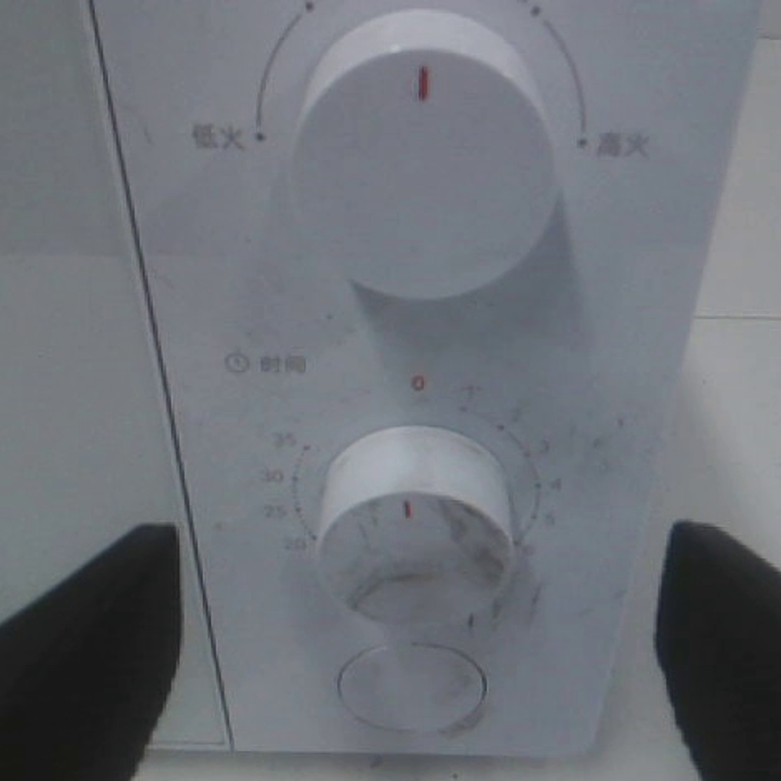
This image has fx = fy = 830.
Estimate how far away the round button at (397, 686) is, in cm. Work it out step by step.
Real size ≈ 3.6 cm
Opposite edges: (338, 681), (483, 694)
Size in the image = √((483 − 338)² + (694 − 681)²) = 146 px
Distance from the camera = focal length × real size ÷ size in the image = 830 × 3.6 ÷ 146 = 20.5 cm
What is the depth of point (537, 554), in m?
0.175
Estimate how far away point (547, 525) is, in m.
0.170
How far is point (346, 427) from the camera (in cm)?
15.6
